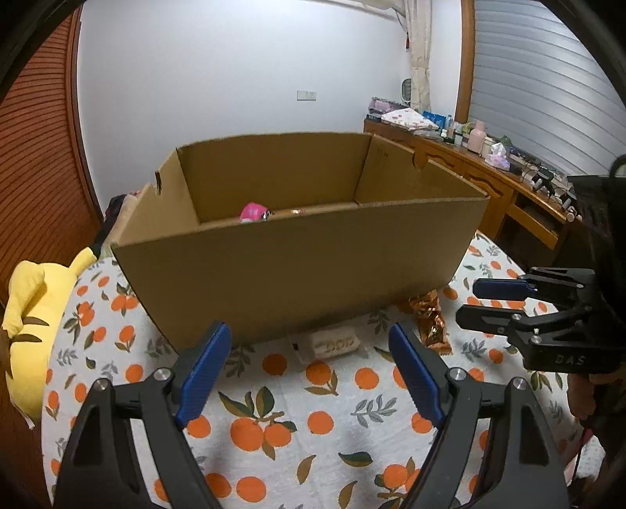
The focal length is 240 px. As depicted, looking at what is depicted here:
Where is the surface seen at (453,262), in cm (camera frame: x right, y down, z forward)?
(15.3, 0.2, 22.6)

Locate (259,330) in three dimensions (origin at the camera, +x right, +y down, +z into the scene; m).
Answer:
(-0.041, 0.056, 0.182)

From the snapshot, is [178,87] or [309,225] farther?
[178,87]

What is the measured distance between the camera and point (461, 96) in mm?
1264

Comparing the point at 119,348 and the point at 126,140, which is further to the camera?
the point at 126,140

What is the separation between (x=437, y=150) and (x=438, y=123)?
430 millimetres

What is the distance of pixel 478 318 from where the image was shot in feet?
0.43

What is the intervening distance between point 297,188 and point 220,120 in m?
1.69

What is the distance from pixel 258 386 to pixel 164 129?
199.2 cm

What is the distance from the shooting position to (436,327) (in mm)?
196

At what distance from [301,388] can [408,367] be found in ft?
0.35

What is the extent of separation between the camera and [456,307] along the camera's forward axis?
0.765ft

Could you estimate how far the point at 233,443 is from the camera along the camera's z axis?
12.7 centimetres

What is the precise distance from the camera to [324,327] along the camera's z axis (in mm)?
211

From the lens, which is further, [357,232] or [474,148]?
[474,148]

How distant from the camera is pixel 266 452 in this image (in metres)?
0.12

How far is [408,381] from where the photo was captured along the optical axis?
0.281 ft

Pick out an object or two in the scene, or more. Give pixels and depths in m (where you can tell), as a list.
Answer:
- wooden sideboard (489,176): 1.005 m
- white snack packet (337,345): 0.185 m
- copper foil packet (430,319): 0.205 m
- pink snack (253,212): 0.305 m
- yellow plush toy (35,313)
- open cardboard box (297,259): 0.143 m
